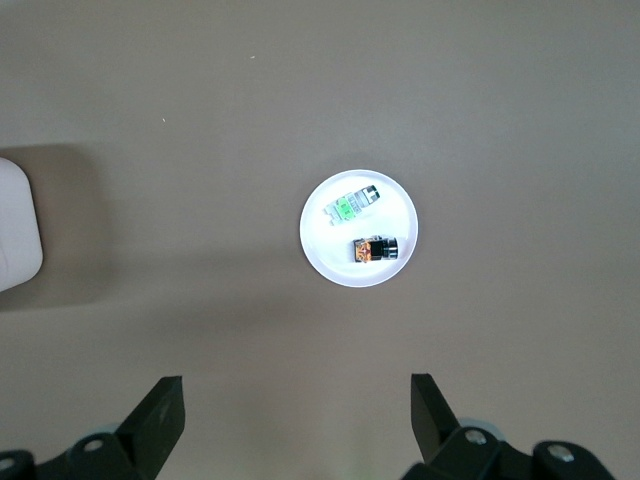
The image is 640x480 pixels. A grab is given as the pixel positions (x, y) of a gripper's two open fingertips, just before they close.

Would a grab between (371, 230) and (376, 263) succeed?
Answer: Yes

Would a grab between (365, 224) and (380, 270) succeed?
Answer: Yes

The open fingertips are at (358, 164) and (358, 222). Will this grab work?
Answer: Yes

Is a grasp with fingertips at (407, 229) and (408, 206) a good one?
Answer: No

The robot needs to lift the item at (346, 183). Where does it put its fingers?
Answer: [[353, 223], [358, 166]]

